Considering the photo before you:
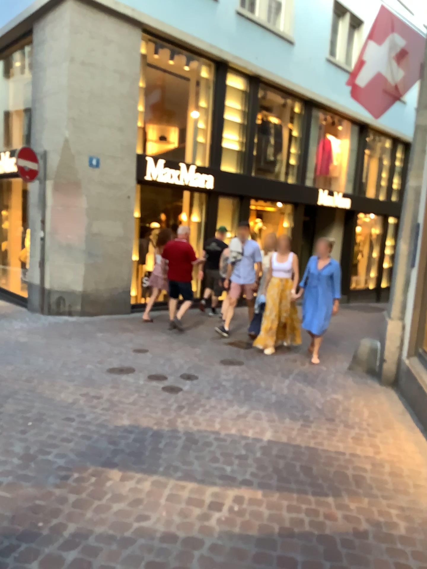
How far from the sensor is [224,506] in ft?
7.73

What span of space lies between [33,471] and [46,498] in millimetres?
302

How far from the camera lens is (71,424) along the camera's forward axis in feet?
10.6

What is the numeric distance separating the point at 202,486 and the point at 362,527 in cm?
83

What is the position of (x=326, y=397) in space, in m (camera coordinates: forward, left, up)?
(4.32, -1.06, -1.11)

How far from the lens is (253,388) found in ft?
14.6

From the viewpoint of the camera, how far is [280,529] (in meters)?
2.19

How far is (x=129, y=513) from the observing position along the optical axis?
223cm

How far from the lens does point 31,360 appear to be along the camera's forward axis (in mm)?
4801

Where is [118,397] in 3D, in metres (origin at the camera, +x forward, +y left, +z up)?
(3.88, 0.79, -1.00)

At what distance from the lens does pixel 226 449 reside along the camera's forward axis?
3.05m

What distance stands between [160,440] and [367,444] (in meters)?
1.45

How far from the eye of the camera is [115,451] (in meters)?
2.90

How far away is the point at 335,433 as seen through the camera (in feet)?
11.3

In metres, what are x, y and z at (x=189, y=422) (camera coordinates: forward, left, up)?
(3.48, 0.18, -1.08)
